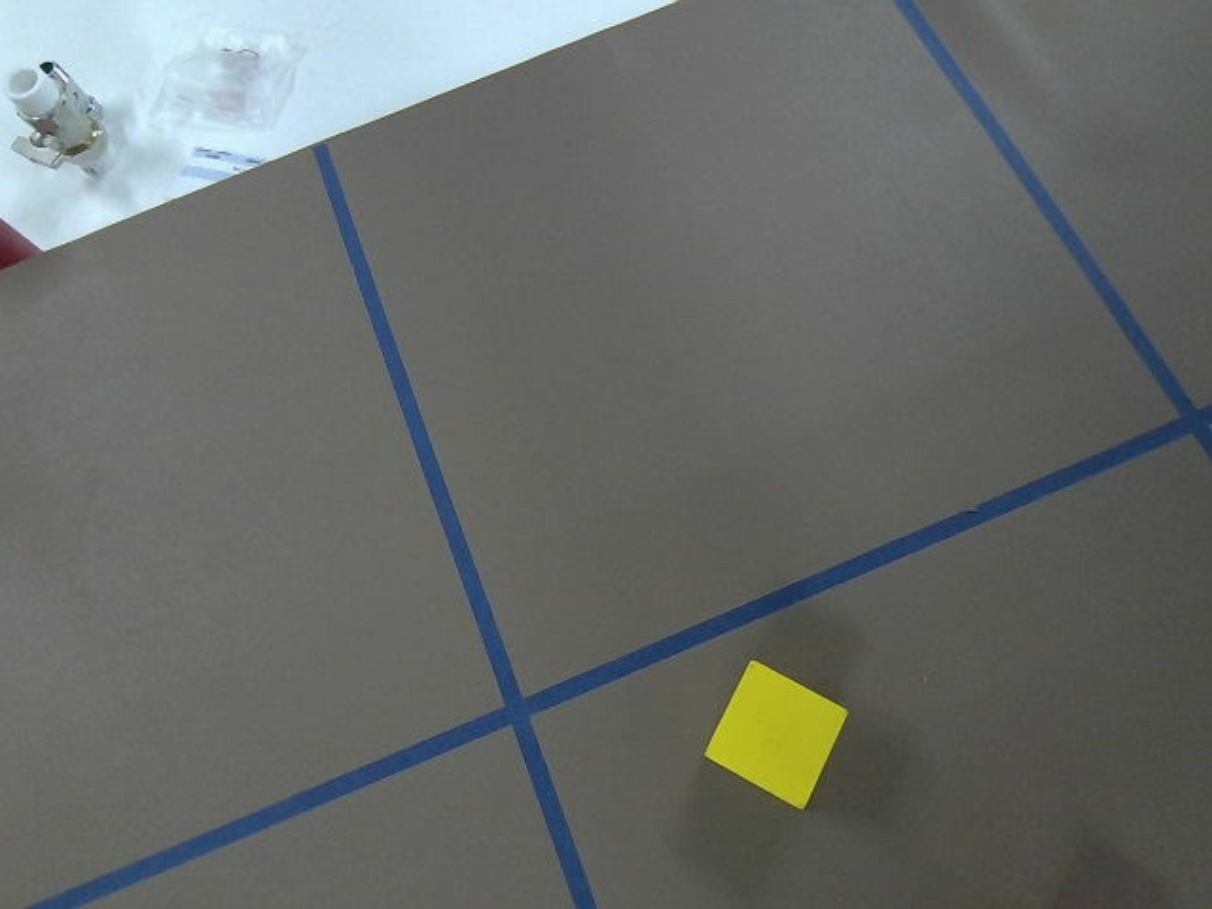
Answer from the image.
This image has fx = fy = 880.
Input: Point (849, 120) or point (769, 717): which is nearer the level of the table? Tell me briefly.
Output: Of point (849, 120) and point (769, 717), point (849, 120) is lower.
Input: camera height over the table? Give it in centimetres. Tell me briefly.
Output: The camera is 46.8 centimeters above the table.
